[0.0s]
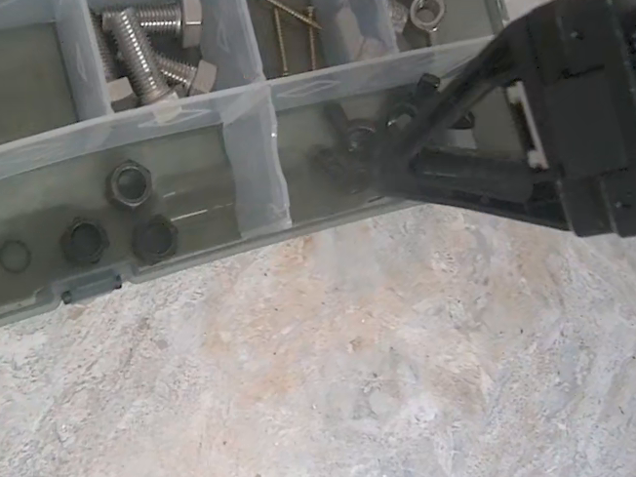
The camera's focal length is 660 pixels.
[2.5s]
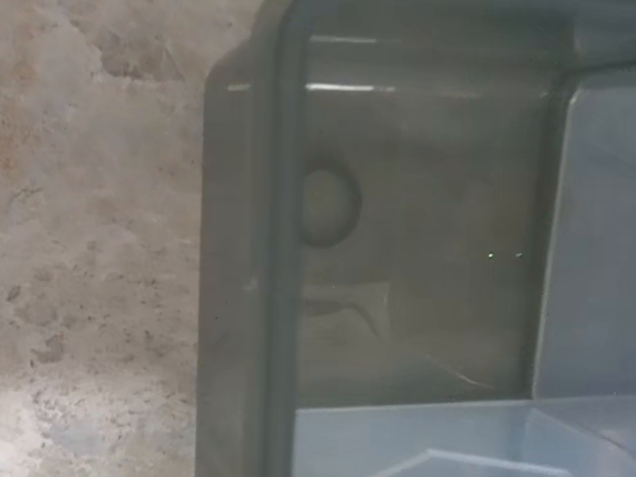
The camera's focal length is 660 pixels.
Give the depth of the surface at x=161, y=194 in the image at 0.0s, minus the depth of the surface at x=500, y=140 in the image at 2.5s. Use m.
0.185 m
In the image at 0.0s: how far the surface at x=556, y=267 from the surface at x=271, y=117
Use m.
0.232 m
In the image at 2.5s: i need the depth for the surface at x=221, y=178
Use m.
0.121 m
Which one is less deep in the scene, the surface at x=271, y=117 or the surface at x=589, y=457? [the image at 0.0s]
the surface at x=271, y=117
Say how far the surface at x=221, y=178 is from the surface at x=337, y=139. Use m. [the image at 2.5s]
0.023 m
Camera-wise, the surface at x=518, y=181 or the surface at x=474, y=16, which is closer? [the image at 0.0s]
the surface at x=518, y=181
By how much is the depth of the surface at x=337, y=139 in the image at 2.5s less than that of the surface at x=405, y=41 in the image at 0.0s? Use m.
0.273 m
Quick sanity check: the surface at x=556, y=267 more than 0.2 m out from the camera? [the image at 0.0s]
yep
